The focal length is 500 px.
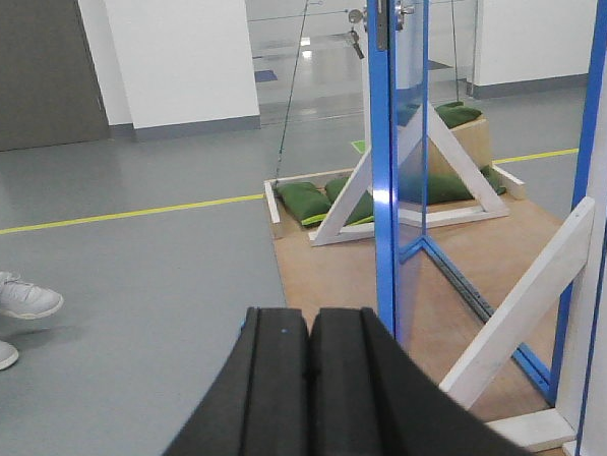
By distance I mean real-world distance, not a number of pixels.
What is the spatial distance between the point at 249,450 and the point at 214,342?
5.333ft

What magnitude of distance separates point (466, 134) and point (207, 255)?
52.69 inches

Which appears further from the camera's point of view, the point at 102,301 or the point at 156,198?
the point at 156,198

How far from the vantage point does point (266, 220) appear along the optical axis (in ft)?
8.040

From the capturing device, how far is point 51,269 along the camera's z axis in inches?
87.60

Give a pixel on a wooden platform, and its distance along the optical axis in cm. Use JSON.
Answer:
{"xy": [330, 270], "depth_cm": 194.7}

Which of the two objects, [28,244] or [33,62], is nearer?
[28,244]

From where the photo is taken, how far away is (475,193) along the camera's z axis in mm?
2132

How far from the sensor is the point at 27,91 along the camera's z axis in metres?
4.042

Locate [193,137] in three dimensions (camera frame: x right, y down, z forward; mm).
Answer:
(-878, -721, 4016)

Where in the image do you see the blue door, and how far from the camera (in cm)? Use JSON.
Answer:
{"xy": [383, 157], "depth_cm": 106.3}

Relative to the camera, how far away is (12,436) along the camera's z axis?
1374 millimetres

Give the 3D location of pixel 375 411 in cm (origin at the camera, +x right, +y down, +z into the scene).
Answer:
(1.2, 3.2, 8.8)

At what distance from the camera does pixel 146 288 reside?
78.47 inches

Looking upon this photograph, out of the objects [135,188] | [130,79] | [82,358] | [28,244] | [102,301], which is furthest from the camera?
[130,79]

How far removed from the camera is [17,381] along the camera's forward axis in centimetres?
158.0

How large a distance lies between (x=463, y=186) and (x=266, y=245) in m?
0.955

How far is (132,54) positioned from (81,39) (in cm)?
49.0

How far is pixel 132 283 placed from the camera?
2.045 meters
